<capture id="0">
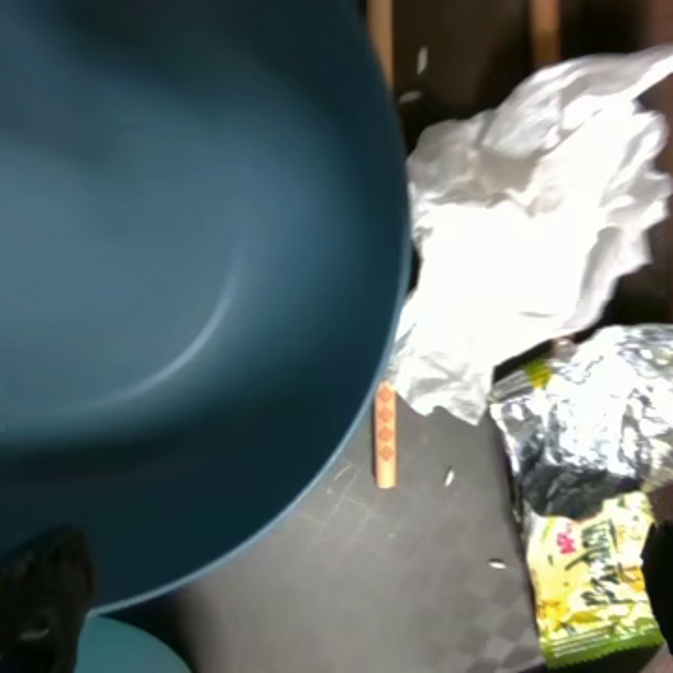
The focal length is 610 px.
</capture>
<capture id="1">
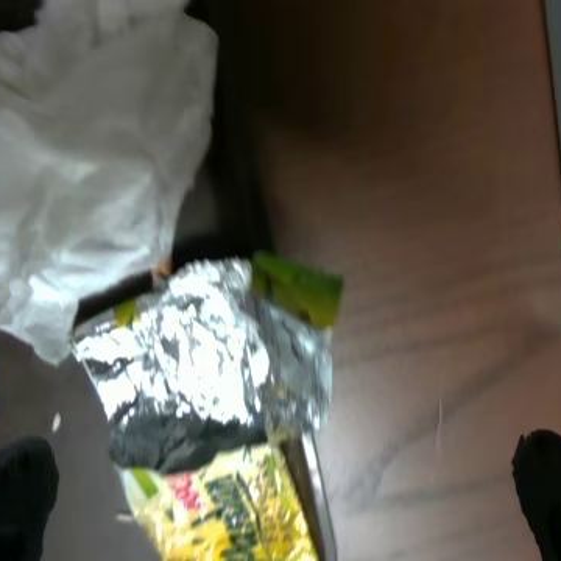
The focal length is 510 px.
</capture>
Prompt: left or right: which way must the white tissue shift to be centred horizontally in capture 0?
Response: left

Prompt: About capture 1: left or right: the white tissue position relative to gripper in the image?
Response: left

